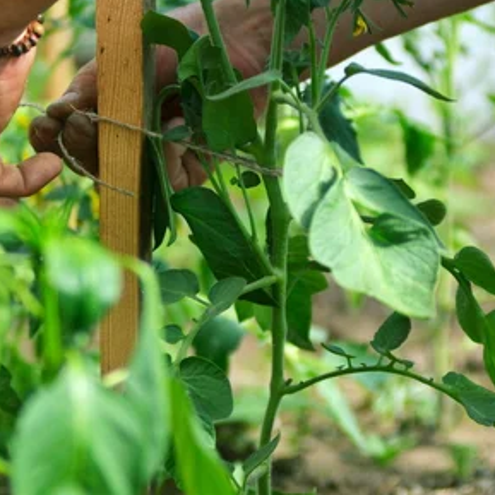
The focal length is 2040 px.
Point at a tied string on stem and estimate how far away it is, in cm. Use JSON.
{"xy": [156, 137], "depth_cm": 117.4}
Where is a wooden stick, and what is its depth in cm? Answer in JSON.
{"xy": [125, 143], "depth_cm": 117.7}
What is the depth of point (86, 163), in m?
1.253
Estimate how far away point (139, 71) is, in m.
1.172
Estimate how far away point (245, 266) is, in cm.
114.4
